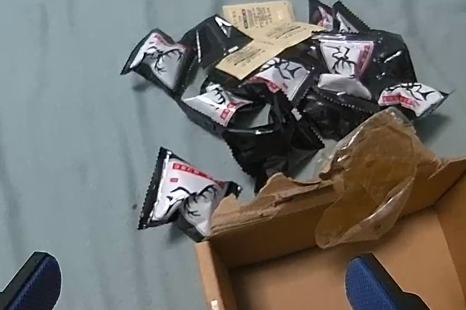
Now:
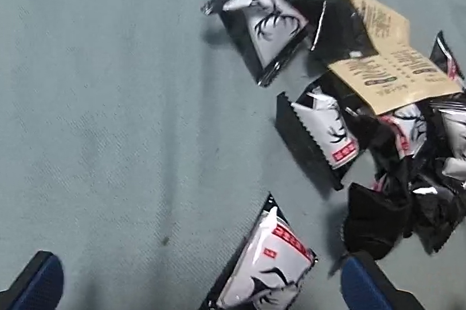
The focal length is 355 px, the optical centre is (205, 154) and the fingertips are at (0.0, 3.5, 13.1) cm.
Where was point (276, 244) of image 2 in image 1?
[176, 174]
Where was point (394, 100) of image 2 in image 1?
[253, 64]
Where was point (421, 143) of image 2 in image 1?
[303, 75]
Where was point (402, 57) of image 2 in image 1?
[272, 32]
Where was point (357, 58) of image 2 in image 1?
[235, 51]
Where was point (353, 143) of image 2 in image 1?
[234, 103]
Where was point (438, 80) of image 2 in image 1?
[296, 33]
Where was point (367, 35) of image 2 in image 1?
[240, 32]
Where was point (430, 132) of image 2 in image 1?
[314, 64]
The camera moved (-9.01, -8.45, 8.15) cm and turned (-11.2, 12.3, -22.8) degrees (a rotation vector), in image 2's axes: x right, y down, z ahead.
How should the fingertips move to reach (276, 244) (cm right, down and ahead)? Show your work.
In image 1: (176, 174)
Lens distortion: small
Without the rotation = (176, 174) rotated by (11.2, -12.3, 22.8) degrees = (106, 76)
Disparity in x = 106 - 276 = -170 px
Pixels from centre = 106 - 205 = -99 px
Depth = (focal length * move right - pixels from centre * move ahead) / disparity = (355 * (-9.01) - (-99) * 8.15) / (-170) = (-3198.55 - (-806.85)) / (-170) = -2391.7 / (-170) = 14.1 cm
Right of the camera = (x - centre x) * depth / focal length = (276 - 205) * 14.1 / 355 = 2.8 cm
Down from the camera = (y - centre y) * depth / focal length = (244 - 154) * 14.1 / 355 = 3.6 cm
From the fingertips = (right, down, depth) - fingertips = (2.8, 3.6, 14.1) - (0.0, 3.5, 13.1) = (2.8, 0.1, 1.0) cm
Is that point where the fingertips would close? maybe
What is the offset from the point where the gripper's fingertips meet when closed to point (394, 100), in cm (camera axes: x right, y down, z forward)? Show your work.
In image 1: (253, 64)
Lens distortion: too large to triangulate
Depth by eye: about 18.7 cm
Right of the camera: about 11.2 cm
Down from the camera: about -3.2 cm
From the fingertips = (right, down, depth) - fingertips = (11.2, -3.2, 18.7) - (0.0, 3.5, 13.1) = (11.2, -6.7, 5.6) cm
Is that point where the fingertips would close? no
